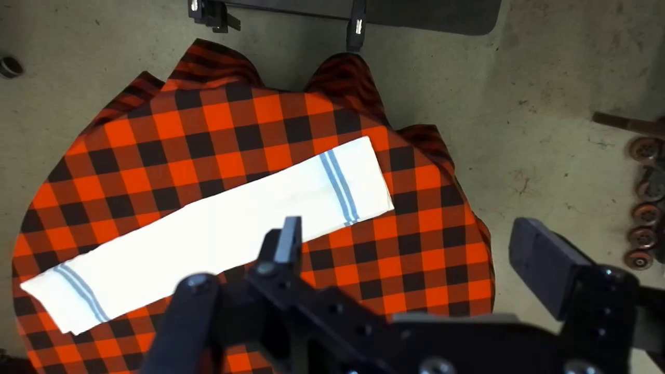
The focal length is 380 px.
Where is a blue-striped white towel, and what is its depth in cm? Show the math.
Position in the image: (207, 230)
Edge pixels: (42, 305), (381, 171)
Apparent size = sqrt((381 - 42)**2 + (305 - 171)**2) = 365 px
True size ~ 68.0 cm
Depth = focal length * true size / apparent size = 380 * 68.0 / 365 = 70.8 cm
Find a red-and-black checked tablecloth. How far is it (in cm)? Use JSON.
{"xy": [429, 217], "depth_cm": 67.7}
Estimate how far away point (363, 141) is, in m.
0.628
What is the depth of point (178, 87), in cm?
63.6
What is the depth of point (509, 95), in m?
1.277
